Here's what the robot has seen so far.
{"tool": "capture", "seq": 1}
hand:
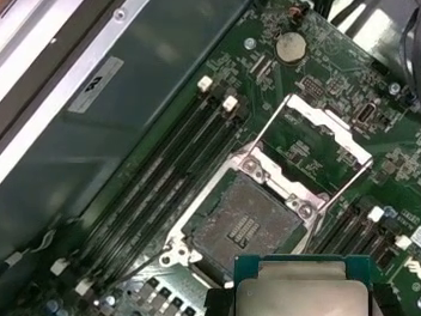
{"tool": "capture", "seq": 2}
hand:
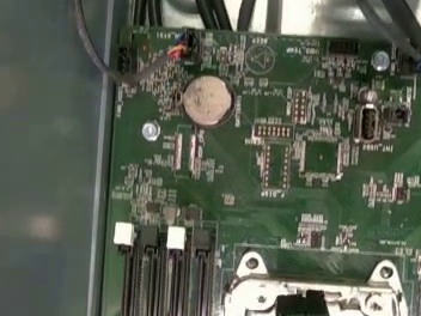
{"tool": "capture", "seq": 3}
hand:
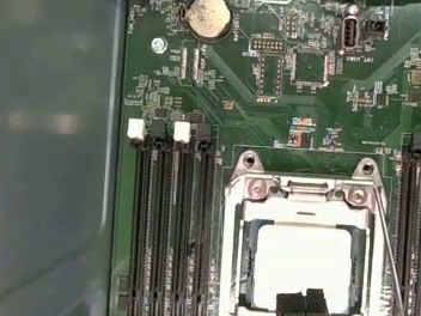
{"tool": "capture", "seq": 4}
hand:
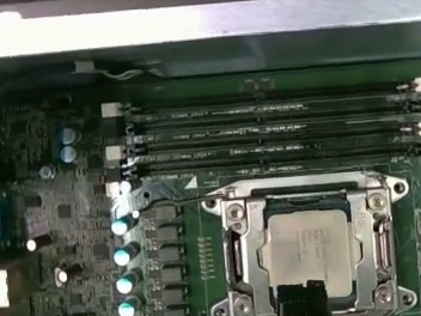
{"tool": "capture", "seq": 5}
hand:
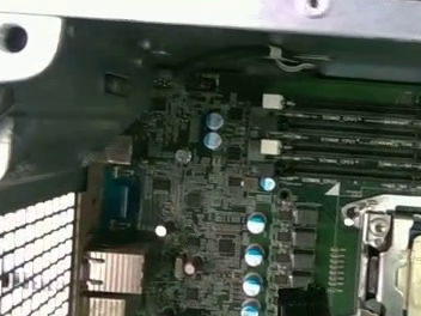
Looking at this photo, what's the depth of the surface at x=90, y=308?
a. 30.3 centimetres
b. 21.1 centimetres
b
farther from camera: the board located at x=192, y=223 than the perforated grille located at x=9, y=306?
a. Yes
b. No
a
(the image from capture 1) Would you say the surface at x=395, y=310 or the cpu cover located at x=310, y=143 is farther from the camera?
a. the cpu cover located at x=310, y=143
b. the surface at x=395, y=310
a
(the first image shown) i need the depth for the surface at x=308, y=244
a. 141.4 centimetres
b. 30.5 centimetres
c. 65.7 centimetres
b
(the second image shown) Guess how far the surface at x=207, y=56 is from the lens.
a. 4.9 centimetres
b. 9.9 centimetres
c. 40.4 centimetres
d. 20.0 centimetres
d
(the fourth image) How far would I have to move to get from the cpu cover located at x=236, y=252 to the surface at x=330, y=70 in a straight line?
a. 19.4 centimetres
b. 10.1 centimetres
b
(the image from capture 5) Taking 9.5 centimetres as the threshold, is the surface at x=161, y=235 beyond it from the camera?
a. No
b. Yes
b
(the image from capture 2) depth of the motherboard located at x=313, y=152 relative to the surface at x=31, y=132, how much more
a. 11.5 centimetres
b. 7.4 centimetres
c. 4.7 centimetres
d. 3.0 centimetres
c
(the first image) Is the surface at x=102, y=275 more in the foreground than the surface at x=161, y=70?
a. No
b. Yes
a
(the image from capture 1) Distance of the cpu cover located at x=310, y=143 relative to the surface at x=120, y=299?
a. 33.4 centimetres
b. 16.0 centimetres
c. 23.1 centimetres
b
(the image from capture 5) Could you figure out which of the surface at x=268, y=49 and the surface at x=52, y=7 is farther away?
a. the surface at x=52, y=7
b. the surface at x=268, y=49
b
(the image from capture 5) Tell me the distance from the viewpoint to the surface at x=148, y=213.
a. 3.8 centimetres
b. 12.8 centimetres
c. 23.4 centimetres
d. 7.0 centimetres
c
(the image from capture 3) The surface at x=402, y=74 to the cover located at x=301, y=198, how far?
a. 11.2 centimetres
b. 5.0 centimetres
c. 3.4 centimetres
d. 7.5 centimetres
d
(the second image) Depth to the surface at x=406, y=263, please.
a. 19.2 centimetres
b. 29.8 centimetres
a
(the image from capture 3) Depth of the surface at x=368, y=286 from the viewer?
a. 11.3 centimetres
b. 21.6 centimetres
b
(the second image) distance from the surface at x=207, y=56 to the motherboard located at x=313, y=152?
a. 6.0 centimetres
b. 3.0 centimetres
a
